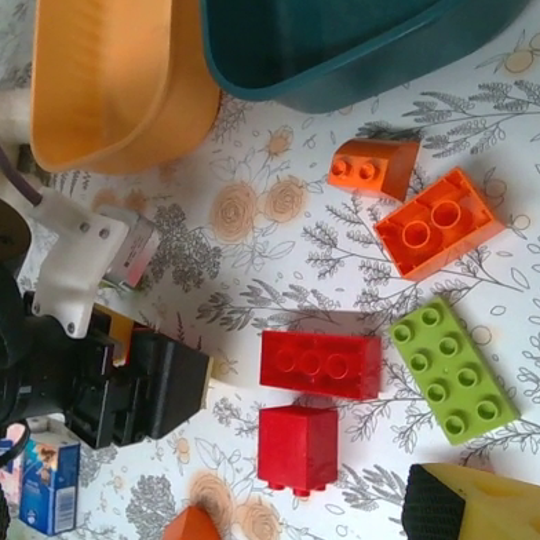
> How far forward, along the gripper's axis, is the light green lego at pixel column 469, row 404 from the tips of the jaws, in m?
0.127 meters from the fingertips.
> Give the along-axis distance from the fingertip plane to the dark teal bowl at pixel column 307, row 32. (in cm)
Roughly 29.5 centimeters.
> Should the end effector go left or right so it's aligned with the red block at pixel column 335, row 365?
Right, that's it.
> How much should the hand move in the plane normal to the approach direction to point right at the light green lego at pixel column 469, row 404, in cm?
It's 12.2 centimeters right and 8.0 centimeters down in the gripper's frame.
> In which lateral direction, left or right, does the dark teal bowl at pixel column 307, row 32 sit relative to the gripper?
Right, that's it.
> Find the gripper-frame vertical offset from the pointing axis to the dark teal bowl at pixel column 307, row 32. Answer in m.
The up/down move of the end effector in its own frame that lines it up with the dark teal bowl at pixel column 307, row 32 is 0.074 meters up.
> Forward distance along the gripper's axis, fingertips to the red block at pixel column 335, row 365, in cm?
That'd be 16.5 centimeters.
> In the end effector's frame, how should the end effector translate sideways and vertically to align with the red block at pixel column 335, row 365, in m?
In gripper coordinates, pointing the fingers straight at the red block at pixel column 335, row 365 calls for a shift of 0.071 meters right and 0.084 meters down.
